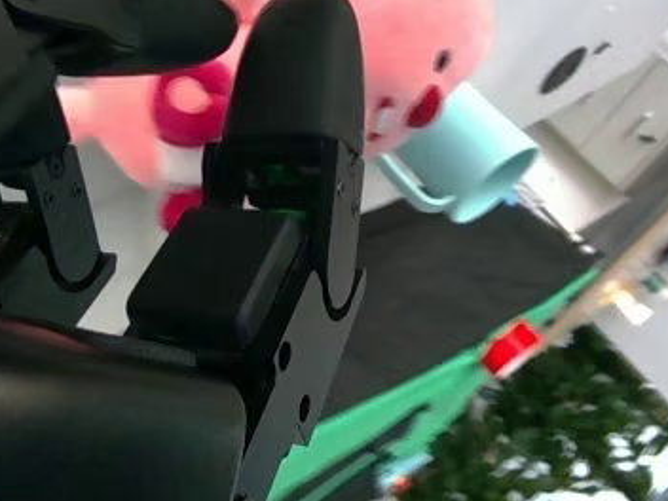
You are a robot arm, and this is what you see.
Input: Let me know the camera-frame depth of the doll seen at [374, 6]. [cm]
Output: The doll seen at [374, 6] sits about 28.8 centimeters away.
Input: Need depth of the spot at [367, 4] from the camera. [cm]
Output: Roughly 28.7 centimeters from the viewpoint.
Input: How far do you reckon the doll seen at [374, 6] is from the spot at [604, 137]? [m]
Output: Straight line: 1.553 meters.
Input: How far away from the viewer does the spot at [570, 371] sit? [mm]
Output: I'd estimate 3386 millimeters.
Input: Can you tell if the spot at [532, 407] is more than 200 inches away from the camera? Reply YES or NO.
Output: NO
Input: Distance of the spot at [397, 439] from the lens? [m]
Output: It's roughly 1.248 meters from the lens.
